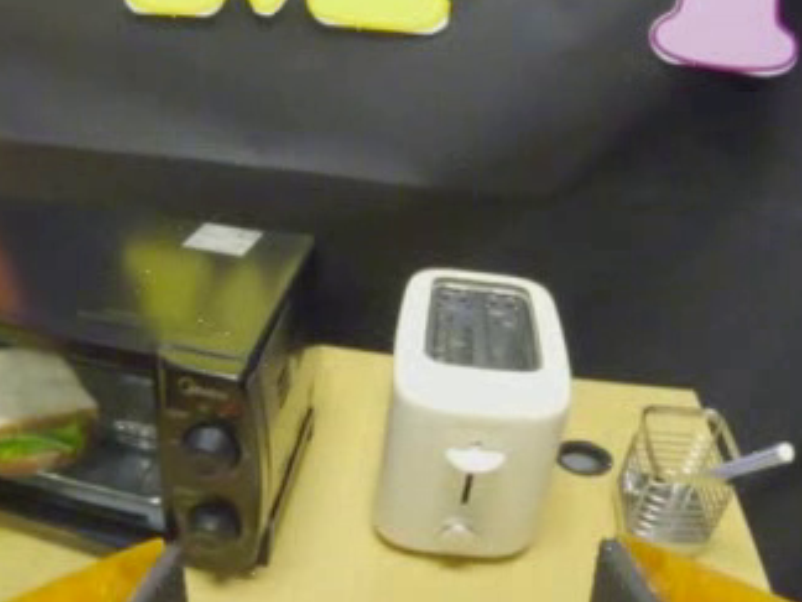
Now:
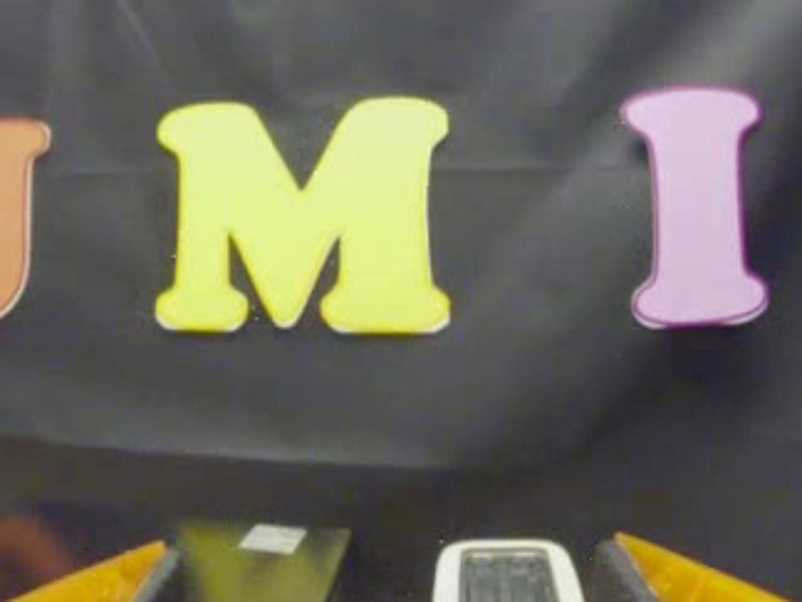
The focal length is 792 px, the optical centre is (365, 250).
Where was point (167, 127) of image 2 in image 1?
out of view
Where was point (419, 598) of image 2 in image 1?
[381, 337]
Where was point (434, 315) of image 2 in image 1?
[431, 16]
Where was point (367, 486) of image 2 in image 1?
[336, 197]
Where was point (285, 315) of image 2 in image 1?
[267, 3]
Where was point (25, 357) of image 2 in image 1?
out of view
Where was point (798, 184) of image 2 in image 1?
out of view
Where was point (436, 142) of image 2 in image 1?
out of view
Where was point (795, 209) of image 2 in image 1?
out of view
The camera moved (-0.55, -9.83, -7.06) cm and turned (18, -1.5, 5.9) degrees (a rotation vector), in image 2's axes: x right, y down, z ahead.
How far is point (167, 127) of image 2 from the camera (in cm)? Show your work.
In image 1: out of view, so can't triangulate
Depth by eye ~ 91.9 cm
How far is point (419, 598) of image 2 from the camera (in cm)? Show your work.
In image 1: (381, 337)
Lens distortion: too large to triangulate
Depth by eye ~ 85.7 cm
